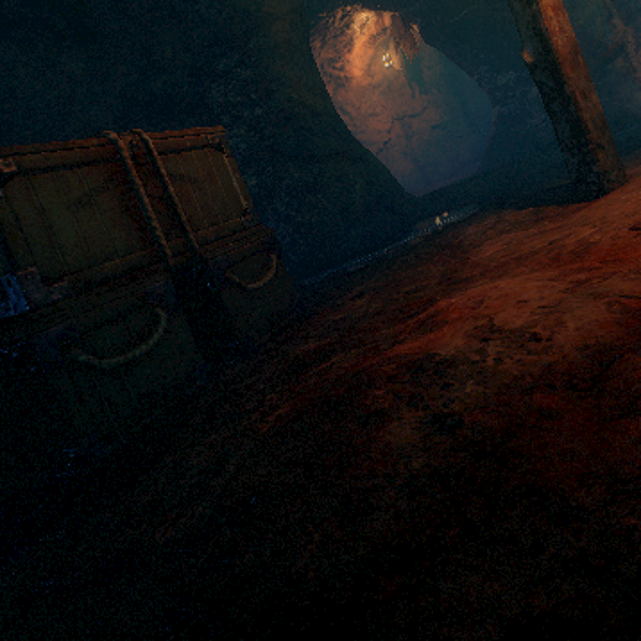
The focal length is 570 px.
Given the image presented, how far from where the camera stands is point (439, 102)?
1798cm

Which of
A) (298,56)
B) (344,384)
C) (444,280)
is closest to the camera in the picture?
(344,384)

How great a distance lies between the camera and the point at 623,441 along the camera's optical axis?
1518 millimetres

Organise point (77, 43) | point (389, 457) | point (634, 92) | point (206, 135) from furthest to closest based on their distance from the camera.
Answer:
point (634, 92) → point (77, 43) → point (206, 135) → point (389, 457)

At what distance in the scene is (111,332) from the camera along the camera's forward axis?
11.3 feet

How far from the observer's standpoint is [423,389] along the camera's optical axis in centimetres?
208

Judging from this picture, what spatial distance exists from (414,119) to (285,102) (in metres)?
11.4

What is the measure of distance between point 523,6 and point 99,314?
4.10 meters

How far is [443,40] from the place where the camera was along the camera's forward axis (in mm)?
12200

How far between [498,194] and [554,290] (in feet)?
20.7

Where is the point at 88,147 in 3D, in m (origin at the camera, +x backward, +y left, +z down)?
(-3.50, 1.37, -1.05)

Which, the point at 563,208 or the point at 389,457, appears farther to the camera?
the point at 563,208

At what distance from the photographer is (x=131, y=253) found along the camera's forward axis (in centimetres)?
364

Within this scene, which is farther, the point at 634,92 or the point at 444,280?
the point at 634,92

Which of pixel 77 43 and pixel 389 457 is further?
pixel 77 43

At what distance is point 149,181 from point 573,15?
9481 mm

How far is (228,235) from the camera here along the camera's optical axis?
434 centimetres

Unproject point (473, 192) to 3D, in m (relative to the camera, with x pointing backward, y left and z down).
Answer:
(-8.97, -2.52, -2.10)

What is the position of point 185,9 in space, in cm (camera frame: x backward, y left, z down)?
(-757, 186, -428)

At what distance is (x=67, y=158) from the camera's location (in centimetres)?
337

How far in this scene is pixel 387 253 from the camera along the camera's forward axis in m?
6.46

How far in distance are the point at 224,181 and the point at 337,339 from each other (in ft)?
5.51

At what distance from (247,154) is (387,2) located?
6.95 metres
